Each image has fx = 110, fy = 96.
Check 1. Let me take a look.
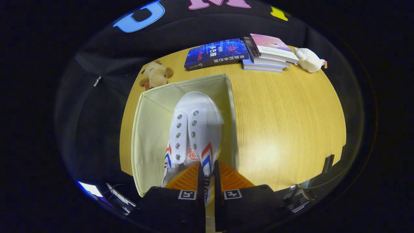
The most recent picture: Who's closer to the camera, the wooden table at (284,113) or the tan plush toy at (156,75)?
the wooden table
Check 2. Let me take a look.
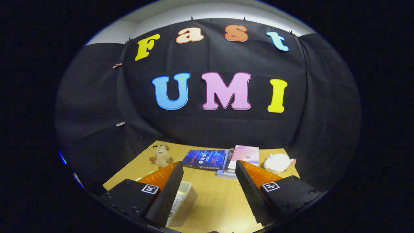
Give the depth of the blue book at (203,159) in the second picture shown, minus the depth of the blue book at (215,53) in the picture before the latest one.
28.3 cm
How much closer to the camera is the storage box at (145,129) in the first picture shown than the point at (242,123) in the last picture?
60.2 cm
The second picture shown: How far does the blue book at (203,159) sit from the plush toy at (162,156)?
approx. 30.0 cm
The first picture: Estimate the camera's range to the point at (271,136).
approx. 26.6 cm
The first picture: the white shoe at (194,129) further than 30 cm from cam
no
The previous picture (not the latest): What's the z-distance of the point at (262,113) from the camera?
approx. 29.6 cm
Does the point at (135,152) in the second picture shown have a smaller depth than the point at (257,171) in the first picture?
no
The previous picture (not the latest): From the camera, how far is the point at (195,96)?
approx. 16.5 cm
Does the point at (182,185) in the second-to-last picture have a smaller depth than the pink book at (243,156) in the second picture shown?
yes
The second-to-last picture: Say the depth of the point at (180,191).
approx. 6.4 cm
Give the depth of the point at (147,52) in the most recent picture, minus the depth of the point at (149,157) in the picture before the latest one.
47.8 cm
